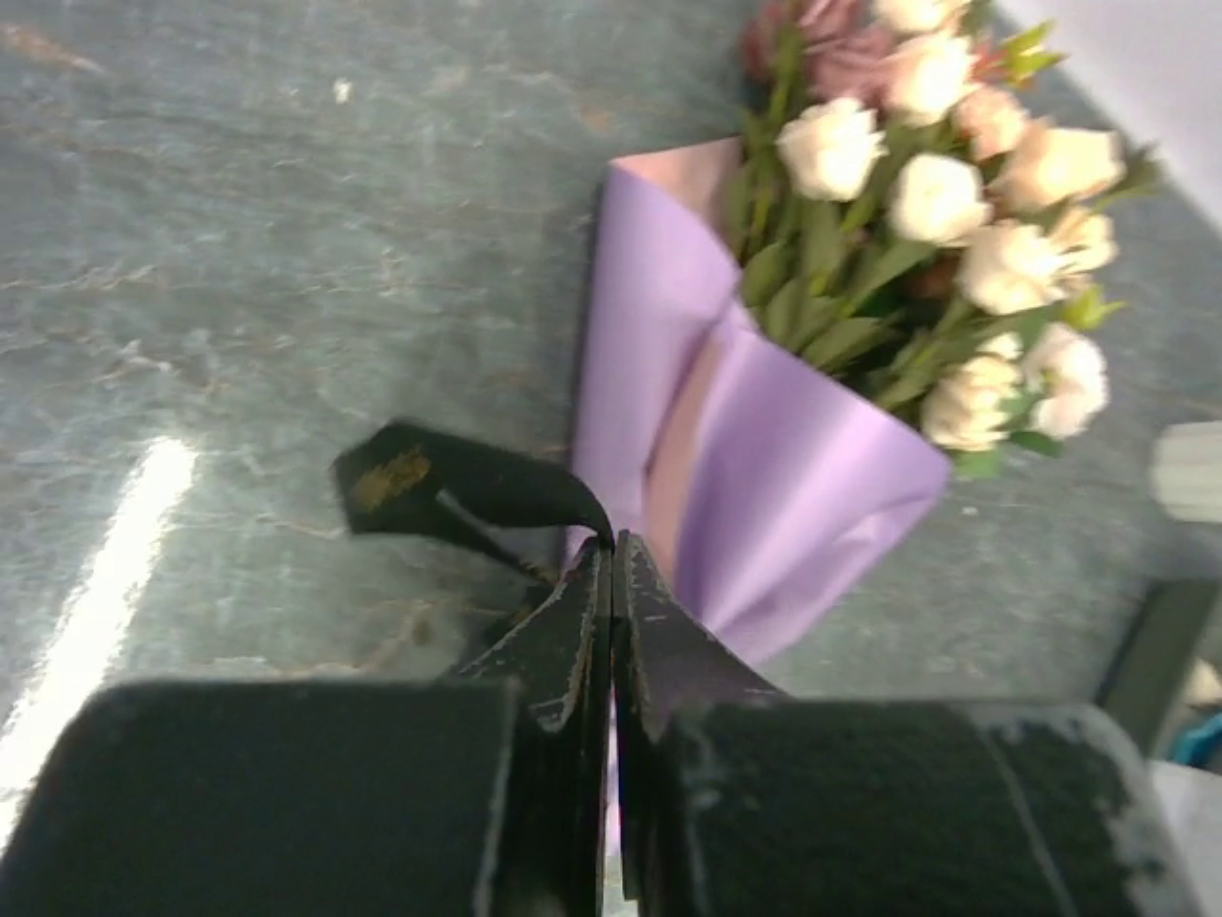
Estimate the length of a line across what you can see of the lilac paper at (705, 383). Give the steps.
True size ~ 21.7 cm
Endpoints: (598, 222), (843, 591)
Size in pixels = sqrt((843 - 598)**2 + (591 - 222)**2) = 443 px
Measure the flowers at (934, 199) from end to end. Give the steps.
True size ~ 4.4 cm
Endpoints: (896, 192), (990, 211)
Size in pixels = sqrt((990 - 896)**2 + (211 - 192)**2) = 96 px
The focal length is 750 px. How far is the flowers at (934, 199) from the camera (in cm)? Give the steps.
Depth = focal length * true size / size in pixels = 750 * 4.4 / 96 = 34.4 cm
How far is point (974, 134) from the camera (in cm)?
37.0
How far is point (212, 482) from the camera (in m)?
0.31
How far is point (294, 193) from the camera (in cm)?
33.0
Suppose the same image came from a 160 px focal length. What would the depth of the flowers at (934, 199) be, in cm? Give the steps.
Depth = focal length * true size / size in pixels = 160 * 4.4 / 96 = 7.3 cm
